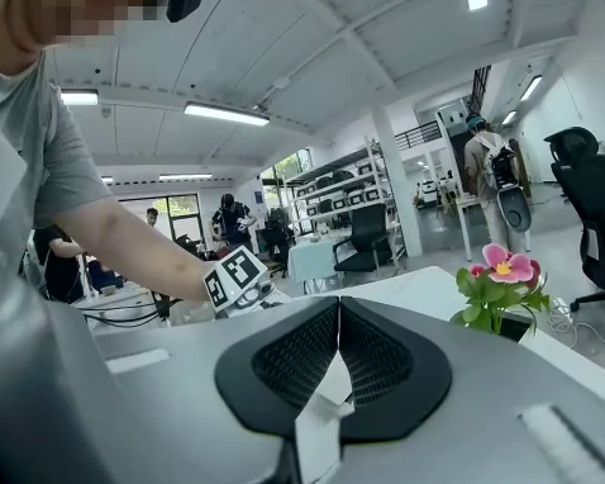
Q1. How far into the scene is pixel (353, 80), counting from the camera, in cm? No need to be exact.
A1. 220 centimetres

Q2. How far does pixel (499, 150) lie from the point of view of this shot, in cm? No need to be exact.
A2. 104 centimetres

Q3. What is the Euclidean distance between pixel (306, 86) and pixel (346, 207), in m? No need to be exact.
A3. 2.07 metres

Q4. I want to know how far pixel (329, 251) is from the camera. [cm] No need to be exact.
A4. 254 centimetres

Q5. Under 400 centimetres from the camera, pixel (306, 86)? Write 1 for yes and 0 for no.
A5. 1

